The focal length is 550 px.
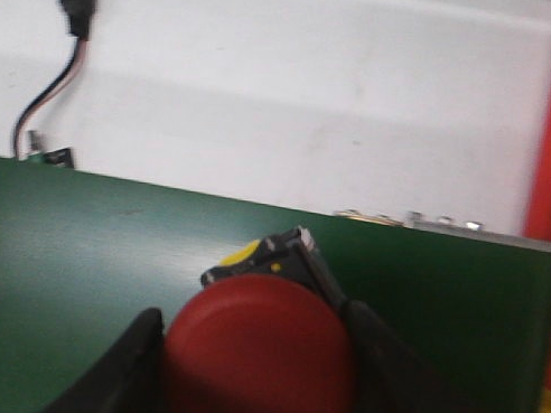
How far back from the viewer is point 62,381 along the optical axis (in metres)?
0.26

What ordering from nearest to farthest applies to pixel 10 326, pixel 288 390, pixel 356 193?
pixel 288 390 → pixel 10 326 → pixel 356 193

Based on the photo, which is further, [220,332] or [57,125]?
[57,125]

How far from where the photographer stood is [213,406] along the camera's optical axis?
94mm

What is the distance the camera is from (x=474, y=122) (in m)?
0.34

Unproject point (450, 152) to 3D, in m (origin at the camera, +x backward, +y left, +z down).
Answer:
(-0.338, -0.105, -0.032)

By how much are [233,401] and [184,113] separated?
275mm

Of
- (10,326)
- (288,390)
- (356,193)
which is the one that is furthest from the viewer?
(356,193)

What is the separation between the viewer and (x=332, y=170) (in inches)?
13.39

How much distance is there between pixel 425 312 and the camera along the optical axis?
0.26 m

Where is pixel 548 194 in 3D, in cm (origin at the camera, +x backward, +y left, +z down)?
(-30.1, -14.4, -0.7)

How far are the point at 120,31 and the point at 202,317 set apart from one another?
1.004 feet

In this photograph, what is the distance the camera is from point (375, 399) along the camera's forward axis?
0.288ft

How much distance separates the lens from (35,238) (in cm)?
27.2

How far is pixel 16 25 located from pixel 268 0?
0.17 metres

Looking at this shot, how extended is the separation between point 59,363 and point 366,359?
0.22 m

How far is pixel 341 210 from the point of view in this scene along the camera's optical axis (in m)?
0.34

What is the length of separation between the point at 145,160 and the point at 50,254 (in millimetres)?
95

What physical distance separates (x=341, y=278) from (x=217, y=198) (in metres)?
0.07

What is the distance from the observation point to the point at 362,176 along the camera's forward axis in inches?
13.34

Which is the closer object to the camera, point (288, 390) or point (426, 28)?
point (288, 390)

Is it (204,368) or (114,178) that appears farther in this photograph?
(114,178)

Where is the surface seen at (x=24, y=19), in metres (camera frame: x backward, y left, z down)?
(-0.360, 0.167, -0.124)
